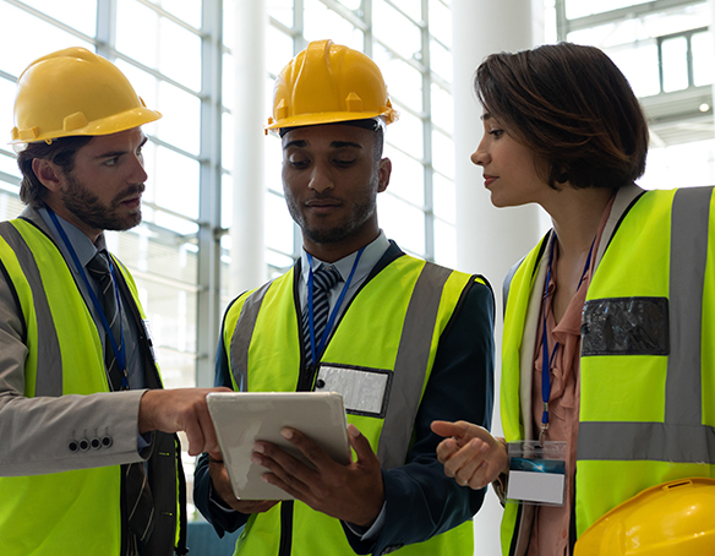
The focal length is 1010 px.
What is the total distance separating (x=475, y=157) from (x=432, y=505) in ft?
2.47

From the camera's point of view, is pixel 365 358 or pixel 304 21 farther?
pixel 304 21

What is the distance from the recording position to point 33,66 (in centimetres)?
266

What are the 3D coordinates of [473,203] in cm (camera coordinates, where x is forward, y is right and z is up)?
(697, 79, 51)

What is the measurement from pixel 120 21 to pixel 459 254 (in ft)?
30.4

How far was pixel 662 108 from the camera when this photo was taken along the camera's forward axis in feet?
78.9

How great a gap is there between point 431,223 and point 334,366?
1841cm

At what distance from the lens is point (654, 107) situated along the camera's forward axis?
24.1m

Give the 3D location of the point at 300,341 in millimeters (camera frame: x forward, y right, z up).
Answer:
(2298, -130, -145)

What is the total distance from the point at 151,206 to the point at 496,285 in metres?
8.61

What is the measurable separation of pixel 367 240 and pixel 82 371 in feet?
2.42

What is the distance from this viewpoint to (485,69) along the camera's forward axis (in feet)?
7.17

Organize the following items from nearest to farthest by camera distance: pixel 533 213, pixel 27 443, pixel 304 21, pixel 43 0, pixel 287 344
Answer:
pixel 27 443 < pixel 287 344 < pixel 533 213 < pixel 43 0 < pixel 304 21

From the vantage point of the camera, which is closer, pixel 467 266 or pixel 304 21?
pixel 467 266

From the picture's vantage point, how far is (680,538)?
5.22 ft

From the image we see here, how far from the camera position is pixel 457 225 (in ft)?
22.9

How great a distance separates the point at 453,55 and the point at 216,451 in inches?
225

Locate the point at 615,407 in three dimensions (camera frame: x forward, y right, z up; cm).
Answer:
(182, 47, -23)

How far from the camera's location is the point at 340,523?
2100 mm

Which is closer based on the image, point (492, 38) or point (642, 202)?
point (642, 202)

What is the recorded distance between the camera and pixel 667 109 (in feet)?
78.9

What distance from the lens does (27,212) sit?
249 cm

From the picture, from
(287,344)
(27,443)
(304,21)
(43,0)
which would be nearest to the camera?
(27,443)
